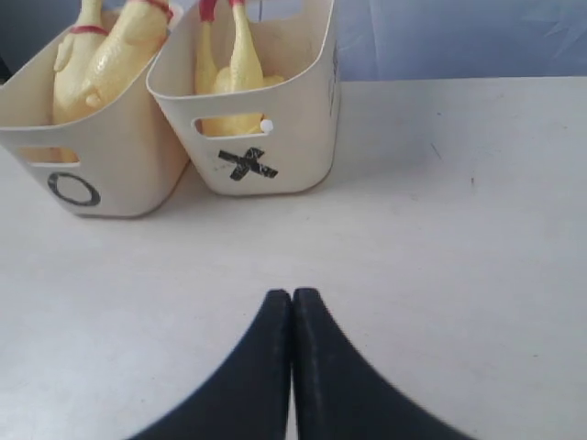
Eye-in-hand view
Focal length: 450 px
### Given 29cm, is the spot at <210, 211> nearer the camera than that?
No

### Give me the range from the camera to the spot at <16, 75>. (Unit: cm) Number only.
51.1

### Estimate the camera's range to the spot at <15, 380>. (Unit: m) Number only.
0.424

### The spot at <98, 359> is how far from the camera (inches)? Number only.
16.4

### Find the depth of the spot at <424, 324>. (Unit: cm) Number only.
36.6

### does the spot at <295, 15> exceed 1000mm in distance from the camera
No

